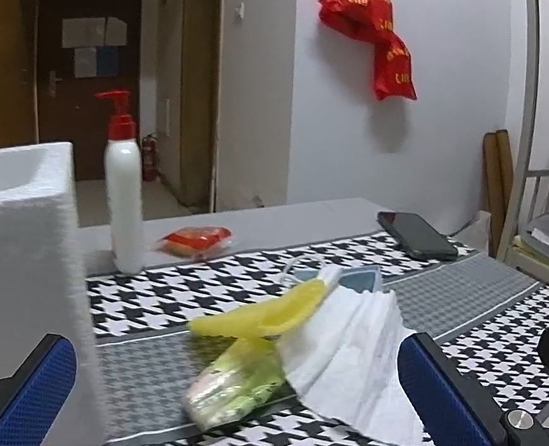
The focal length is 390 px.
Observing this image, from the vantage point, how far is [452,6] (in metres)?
1.66

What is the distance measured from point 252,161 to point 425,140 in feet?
2.86

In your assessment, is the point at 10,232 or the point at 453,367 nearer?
the point at 453,367

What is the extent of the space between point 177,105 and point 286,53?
5.516 feet

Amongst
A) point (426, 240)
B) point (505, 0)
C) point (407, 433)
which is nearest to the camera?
point (407, 433)

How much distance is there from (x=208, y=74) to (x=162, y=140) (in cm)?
101.9

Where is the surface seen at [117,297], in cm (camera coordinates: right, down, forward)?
(-15.6, 7.5, 36.4)

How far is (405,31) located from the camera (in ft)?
5.14

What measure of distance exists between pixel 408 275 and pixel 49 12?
3.89 metres

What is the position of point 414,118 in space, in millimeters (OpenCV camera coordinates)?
(678, -498, 1747)

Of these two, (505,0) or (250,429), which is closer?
(250,429)

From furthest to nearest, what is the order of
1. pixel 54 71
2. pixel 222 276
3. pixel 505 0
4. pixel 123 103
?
pixel 54 71
pixel 505 0
pixel 222 276
pixel 123 103

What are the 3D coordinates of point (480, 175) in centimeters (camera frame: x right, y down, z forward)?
(127.6, -28.9, 215.4)

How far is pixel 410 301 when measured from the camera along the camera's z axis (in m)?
0.40

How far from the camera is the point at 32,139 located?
295.5 cm

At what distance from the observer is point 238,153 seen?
1.96 meters

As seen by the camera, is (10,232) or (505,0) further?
(505,0)

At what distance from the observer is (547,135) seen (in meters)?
1.89

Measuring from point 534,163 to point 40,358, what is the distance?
257.8cm

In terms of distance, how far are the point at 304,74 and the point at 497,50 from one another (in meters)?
1.44

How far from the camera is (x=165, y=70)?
3.19 m

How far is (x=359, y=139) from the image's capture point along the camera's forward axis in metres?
1.63

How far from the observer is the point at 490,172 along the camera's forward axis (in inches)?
82.54
